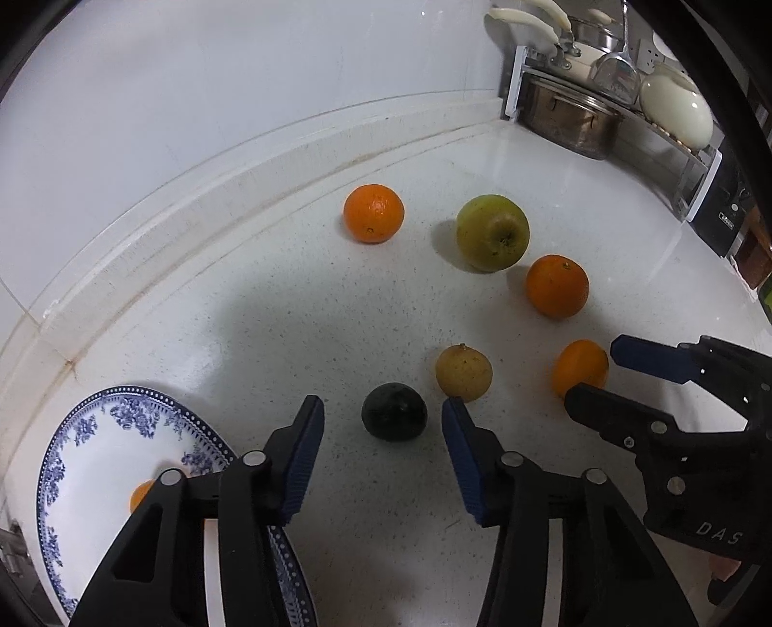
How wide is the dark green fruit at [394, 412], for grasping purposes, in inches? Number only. 1.1
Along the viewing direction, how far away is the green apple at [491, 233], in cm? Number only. 15.8
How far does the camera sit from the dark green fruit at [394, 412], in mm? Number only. 114
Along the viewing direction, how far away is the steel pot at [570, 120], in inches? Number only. 13.0
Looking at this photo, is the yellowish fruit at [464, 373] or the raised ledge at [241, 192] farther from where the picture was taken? raised ledge
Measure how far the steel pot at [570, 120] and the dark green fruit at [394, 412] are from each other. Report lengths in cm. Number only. 53.3
